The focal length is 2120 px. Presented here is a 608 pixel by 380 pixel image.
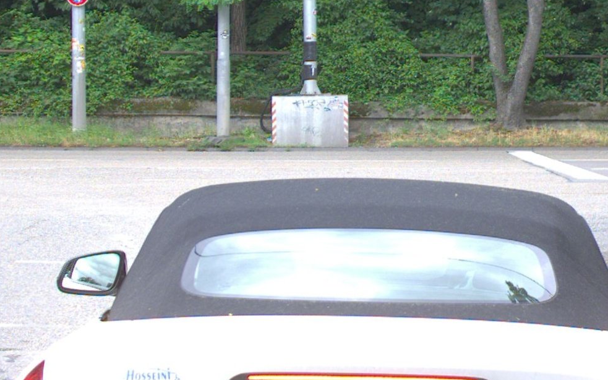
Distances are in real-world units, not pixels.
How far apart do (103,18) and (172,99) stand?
2.17m

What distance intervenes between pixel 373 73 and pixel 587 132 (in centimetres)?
436

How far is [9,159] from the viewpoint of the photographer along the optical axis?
116ft

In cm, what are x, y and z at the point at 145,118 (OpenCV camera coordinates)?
(-305, -136, 4087)

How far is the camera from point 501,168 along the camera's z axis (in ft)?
107

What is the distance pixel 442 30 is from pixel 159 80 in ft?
20.1

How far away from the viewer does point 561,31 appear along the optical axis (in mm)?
40925

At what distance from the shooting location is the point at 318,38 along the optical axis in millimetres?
41198

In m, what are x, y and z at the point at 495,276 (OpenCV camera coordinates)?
(0.49, 0.22, 5.41)

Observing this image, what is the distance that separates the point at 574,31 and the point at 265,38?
6154mm

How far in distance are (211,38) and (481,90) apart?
5.37 m

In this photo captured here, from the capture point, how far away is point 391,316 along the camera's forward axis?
475cm

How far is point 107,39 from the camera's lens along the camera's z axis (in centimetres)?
4121

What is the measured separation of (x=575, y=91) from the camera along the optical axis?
41225 millimetres

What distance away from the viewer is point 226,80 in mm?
41218

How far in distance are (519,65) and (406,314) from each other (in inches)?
1388

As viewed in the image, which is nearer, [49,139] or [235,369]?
[235,369]

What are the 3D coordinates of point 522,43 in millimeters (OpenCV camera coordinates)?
(4175, -2791, 40427)

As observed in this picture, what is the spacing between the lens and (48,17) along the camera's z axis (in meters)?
42.2

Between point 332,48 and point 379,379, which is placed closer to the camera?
point 379,379
